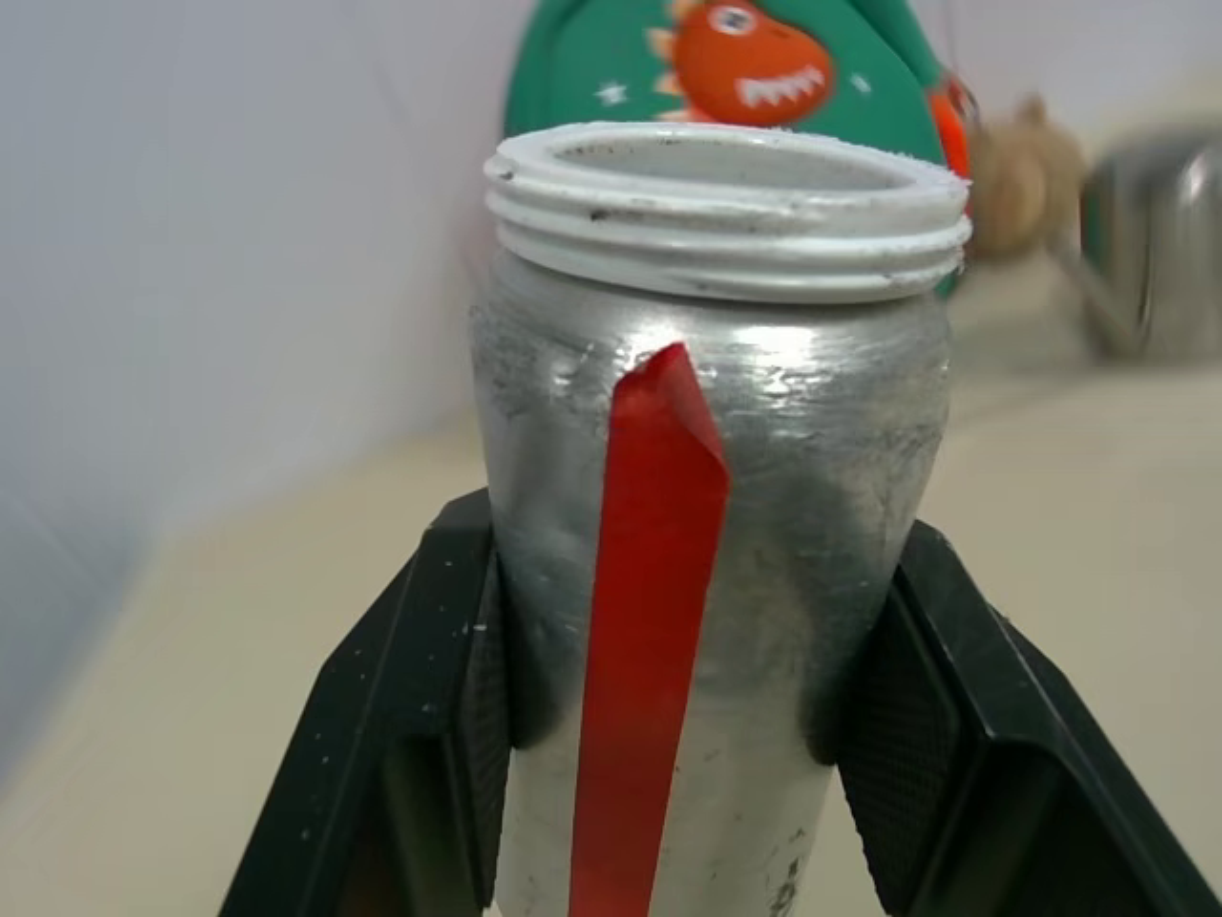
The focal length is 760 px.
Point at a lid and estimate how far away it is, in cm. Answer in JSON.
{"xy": [718, 211], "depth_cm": 5.6}
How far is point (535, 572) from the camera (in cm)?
6.8
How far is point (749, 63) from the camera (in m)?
0.429
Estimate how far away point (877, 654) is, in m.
0.073
